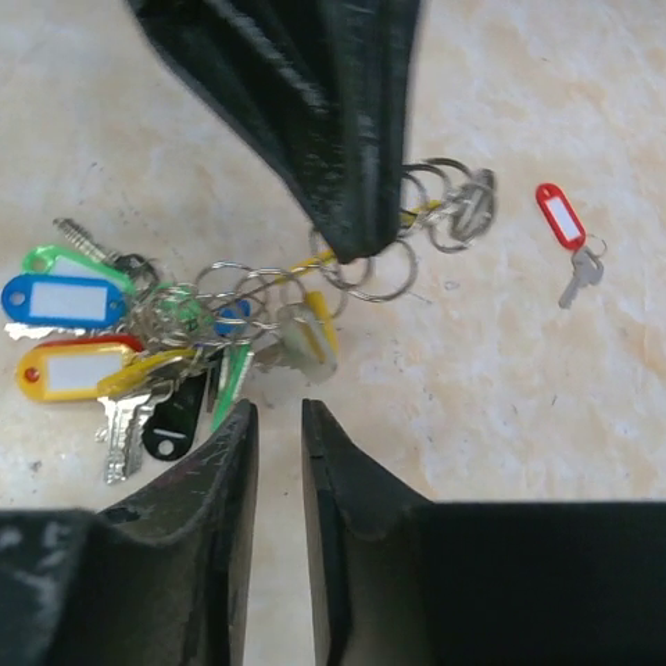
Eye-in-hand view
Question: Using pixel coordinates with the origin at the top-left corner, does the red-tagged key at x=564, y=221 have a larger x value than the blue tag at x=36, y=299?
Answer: yes

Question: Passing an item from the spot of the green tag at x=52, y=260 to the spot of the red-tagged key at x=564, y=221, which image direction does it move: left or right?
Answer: right

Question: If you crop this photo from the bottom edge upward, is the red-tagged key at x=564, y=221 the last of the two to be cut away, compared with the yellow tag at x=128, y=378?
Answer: yes

